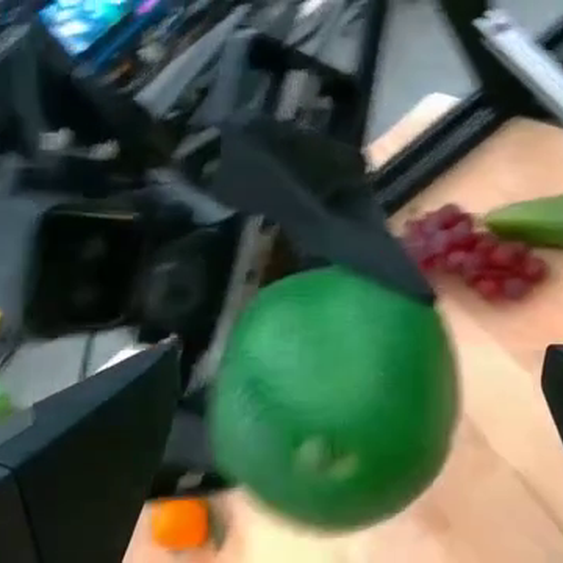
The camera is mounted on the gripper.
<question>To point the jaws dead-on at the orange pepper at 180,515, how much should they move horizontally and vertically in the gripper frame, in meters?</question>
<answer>left: 0.110, down: 0.236</answer>
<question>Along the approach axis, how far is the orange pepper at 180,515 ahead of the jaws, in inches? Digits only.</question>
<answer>7.9</answer>
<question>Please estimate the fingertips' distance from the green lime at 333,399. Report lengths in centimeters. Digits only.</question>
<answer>0.8</answer>
